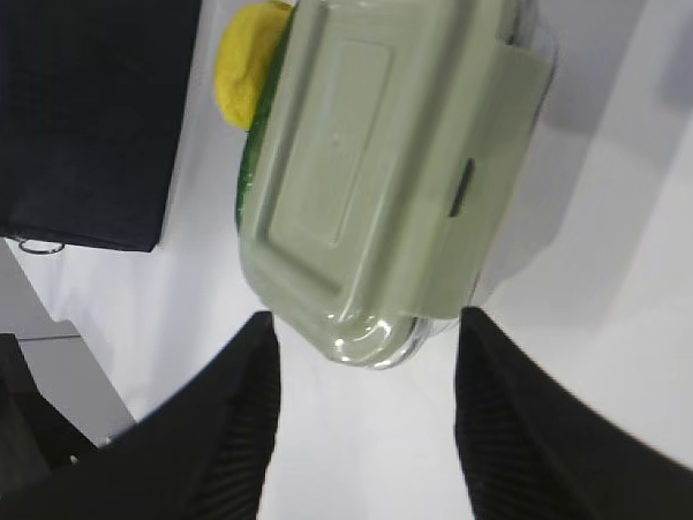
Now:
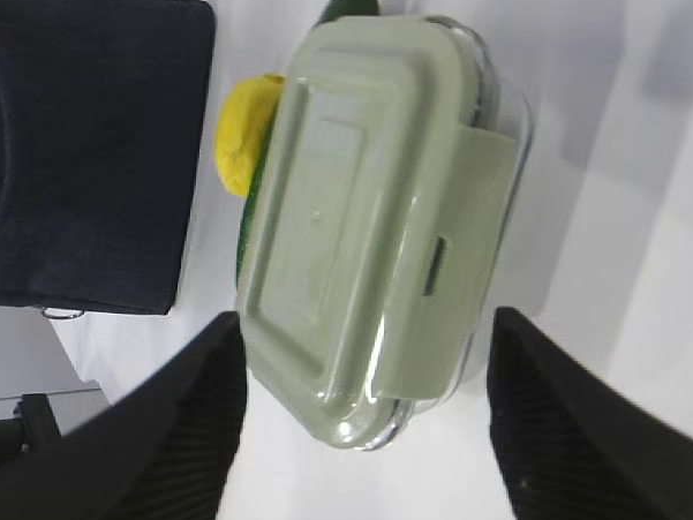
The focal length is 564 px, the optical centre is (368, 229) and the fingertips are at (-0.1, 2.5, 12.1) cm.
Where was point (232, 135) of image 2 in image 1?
[235, 62]
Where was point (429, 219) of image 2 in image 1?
[459, 140]
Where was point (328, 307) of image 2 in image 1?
[346, 230]
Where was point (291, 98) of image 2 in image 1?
[309, 17]
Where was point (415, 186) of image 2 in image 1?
[447, 106]
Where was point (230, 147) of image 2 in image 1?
[232, 73]
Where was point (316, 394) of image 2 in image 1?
[330, 315]
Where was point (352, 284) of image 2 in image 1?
[374, 207]
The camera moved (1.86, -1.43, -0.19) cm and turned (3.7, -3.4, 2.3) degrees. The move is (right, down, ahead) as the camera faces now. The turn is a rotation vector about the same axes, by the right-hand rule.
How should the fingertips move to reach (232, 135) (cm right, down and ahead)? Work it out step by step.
Same point in image 1: (235, 62)
Lens distortion: small
Without the rotation = (235, 62) rotated by (-3.7, 3.4, -2.3) degrees = (266, 107)
Shift in x = 266 - 232 = 34 px
Pixels from centre = 266 - 368 = -102 px
Depth = (focal length × move right - pixels from centre × move ahead) / shift = (564 × 1.86 - (-102) × (-0.19)) / 34 = (1049.04 - 19.38) / 34 = 1029.66 / 34 = 30.3 cm
Right of the camera = (x - centre x) × depth / focal length = (232 - 368) × 30.3 / 564 = -7.3 cm
Down from the camera = (y - centre y) × depth / focal length = (135 - 229) × 30.3 / 564 = -5.1 cm
From the fingertips = (right, down, depth) - fingertips = (-7.3, -5.1, 30.3) - (-0.1, 2.5, 12.1) = (-7.2, -7.6, 18.2) cm
Is that point where the fingertips would close? no
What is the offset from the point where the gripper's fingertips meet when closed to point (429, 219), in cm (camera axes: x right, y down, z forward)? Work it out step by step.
Same point in image 1: (459, 140)
Lens distortion: small
Without the rotation = (459, 140) rotated by (-3.7, 3.4, -2.3) degrees = (490, 172)
Shift in x = 490 - 429 = 61 px
Pixels from centre = 490 - 368 = 122 px
Depth = (focal length × move right - pixels from centre × move ahead) / shift = (564 × 1.86 - 122 × (-0.19)) / 61 = (1049.04 - (-23.18)) / 61 = 1072.22 / 61 = 17.6 cm
Right of the camera = (x - centre x) × depth / focal length = (429 - 368) × 17.6 / 564 = 1.9 cm
Down from the camera = (y - centre y) × depth / focal length = (219 - 229) × 17.6 / 564 = -0.3 cm
From the fingertips = (right, down, depth) - fingertips = (1.9, -0.3, 17.6) - (-0.1, 2.5, 12.1) = (2.0, -2.8, 5.5) cm
Is that point where the fingertips would close? no
